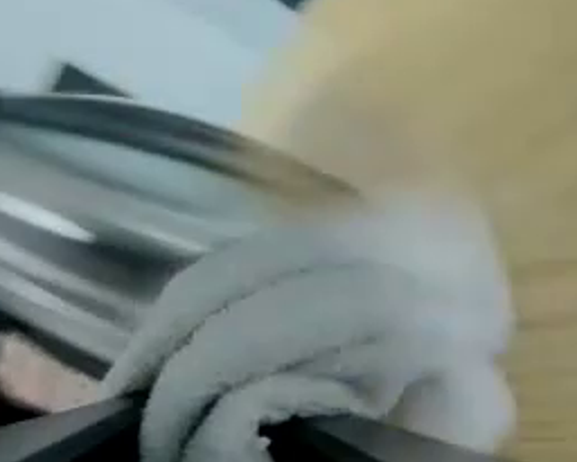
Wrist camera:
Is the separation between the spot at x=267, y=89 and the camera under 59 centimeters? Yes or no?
Yes.

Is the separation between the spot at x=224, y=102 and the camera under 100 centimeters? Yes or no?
Yes.

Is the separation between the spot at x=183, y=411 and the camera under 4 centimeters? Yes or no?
No.

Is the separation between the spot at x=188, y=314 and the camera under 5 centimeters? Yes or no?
No.

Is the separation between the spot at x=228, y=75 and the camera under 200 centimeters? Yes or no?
Yes.

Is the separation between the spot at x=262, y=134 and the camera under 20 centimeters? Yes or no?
No.

